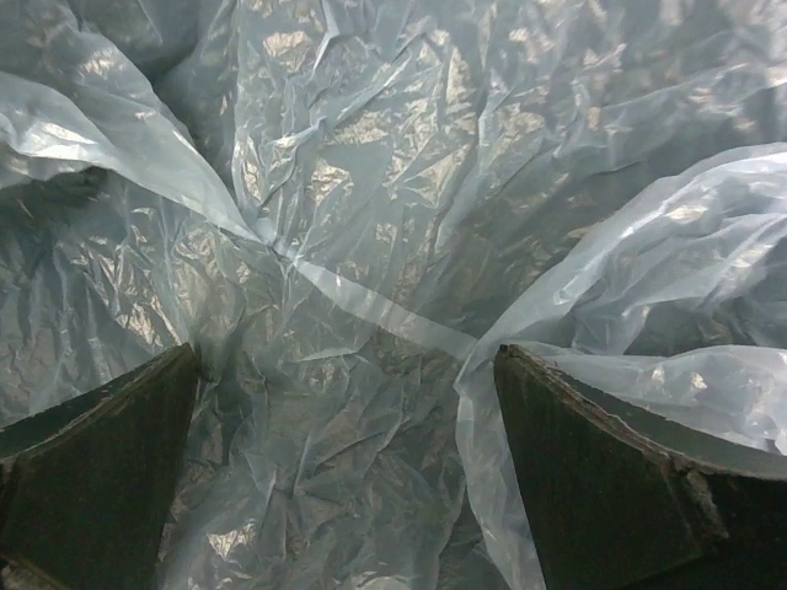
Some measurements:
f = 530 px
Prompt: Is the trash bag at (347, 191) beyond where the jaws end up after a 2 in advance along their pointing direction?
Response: no

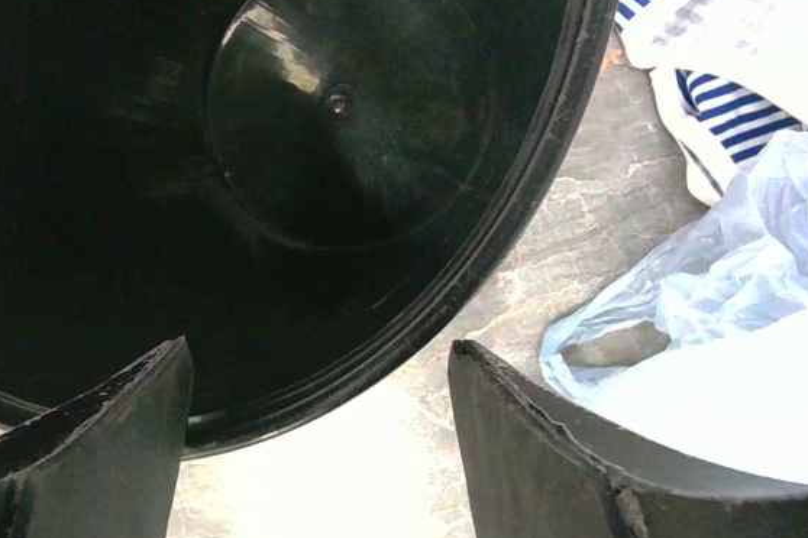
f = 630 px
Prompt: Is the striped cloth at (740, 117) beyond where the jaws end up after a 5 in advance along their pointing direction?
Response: yes

